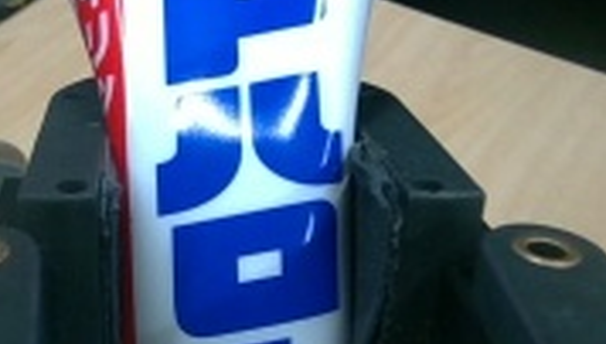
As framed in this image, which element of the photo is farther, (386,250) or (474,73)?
(474,73)

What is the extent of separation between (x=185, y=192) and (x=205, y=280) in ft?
0.036

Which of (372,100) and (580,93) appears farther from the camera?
(580,93)

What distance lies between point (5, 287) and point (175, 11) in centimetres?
3.9

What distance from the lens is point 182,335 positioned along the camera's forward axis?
89 mm

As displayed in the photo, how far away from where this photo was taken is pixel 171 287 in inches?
3.50

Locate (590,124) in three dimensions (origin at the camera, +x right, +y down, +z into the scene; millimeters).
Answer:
(143, -25, 407)

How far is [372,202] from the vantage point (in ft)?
0.294

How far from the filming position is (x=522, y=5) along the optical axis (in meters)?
0.700

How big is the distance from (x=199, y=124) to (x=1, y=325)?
0.118 ft

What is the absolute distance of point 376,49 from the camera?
440 millimetres

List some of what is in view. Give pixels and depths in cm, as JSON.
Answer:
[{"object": "tube", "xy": [246, 90], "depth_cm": 9.0}]

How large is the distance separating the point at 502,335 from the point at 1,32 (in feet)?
1.384

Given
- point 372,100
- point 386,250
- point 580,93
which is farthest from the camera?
point 580,93

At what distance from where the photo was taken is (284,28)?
9.0 cm

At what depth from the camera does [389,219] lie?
85 millimetres

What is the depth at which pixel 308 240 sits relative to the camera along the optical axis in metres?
0.092

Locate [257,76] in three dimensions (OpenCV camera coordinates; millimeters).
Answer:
(-6, -12, 90)
